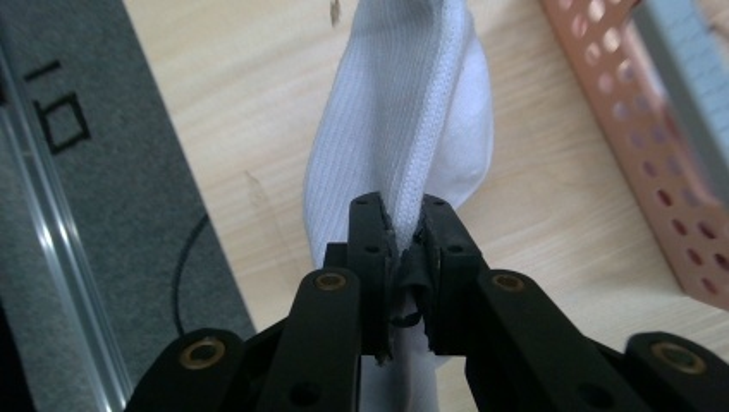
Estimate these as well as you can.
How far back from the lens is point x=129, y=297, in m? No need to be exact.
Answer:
0.89 meters from the camera.
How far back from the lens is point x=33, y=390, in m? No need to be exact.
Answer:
0.90 meters from the camera.
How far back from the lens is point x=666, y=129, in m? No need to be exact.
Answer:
0.15 meters from the camera.
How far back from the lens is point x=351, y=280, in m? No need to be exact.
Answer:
0.07 meters from the camera.
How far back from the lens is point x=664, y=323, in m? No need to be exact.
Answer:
0.19 meters from the camera.
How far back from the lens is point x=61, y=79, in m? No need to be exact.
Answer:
0.90 meters from the camera.
